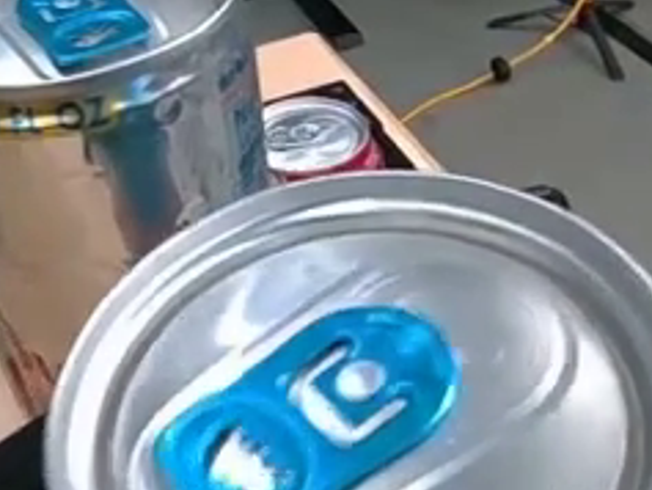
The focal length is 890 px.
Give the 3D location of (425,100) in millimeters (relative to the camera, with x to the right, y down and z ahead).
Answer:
(239, -349, 2175)

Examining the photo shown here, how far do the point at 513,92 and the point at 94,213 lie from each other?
2.16m

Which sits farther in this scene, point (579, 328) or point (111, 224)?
point (111, 224)

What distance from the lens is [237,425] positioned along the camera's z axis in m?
0.08

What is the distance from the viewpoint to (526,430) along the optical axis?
0.08m

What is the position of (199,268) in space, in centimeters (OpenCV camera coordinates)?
(-1.3, 0.3, 9.4)

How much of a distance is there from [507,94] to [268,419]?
218.4cm

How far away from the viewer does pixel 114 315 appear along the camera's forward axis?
90 mm

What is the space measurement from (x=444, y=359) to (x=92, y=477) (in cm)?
3.4

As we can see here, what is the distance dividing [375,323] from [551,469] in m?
0.02

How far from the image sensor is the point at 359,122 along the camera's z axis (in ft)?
1.27

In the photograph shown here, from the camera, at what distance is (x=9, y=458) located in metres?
0.08

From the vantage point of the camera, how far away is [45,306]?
0.14 m

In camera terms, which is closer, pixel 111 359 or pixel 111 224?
pixel 111 359

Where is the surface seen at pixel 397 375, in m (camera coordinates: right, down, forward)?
(0.007, 0.012, 0.083)

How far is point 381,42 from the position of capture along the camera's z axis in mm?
2393

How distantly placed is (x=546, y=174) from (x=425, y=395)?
6.307 feet

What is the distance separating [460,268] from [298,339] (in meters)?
0.02

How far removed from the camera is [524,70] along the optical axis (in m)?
2.27

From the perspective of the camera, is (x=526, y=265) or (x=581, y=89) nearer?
(x=526, y=265)

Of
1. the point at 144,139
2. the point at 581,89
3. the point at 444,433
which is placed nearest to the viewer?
the point at 444,433

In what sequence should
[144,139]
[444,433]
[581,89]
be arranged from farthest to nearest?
[581,89]
[144,139]
[444,433]

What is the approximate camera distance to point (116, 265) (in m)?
0.13
